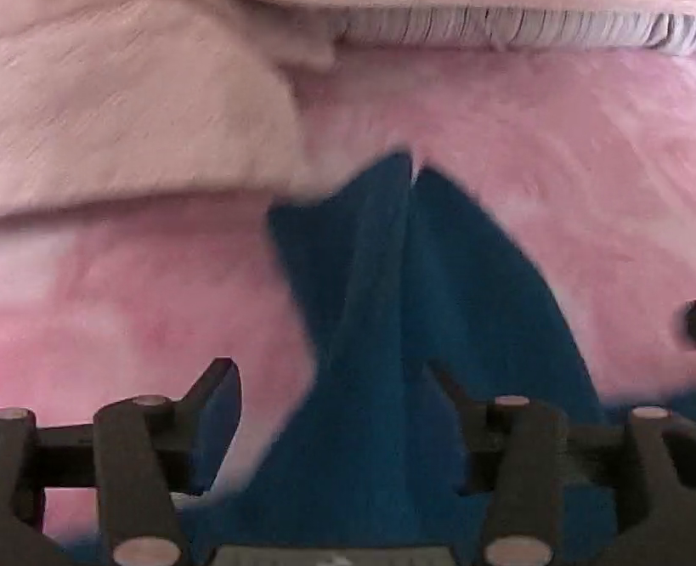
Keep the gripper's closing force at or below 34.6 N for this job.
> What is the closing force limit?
The closing force limit is 34.6 N.
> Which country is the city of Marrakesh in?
Morocco
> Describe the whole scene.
A dark blue piece of fabric lies rumpled on a pink and white surface, with a black two-jaw gripper in the foreground. A pale peach cloth covers the upper left, and a gathered, light-coloured fabric edge runs along the top.
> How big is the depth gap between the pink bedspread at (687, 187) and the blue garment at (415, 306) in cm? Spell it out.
twelve centimetres
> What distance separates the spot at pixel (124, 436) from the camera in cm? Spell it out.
nine centimetres
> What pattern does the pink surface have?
Mottled pink and white patches
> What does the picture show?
A robot gripper is positioned over a dark blue cloth lying on a mottled pink surface.
